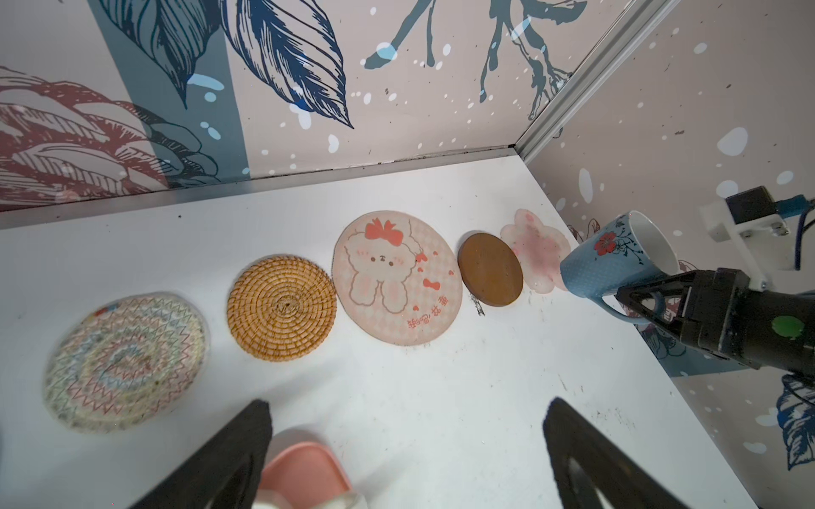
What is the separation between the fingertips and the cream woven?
Around 27.9 cm to the cream woven.
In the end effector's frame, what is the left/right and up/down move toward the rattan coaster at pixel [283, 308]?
The gripper should go 12.7 cm to the left and 10.2 cm down.
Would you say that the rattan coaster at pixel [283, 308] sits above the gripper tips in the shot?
Yes.
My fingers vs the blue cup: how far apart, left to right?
Estimate: 24.7 cm to the right.
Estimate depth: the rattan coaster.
Roughly 30.4 cm from the viewpoint.
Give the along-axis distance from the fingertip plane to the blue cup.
Looks like 22.3 cm.
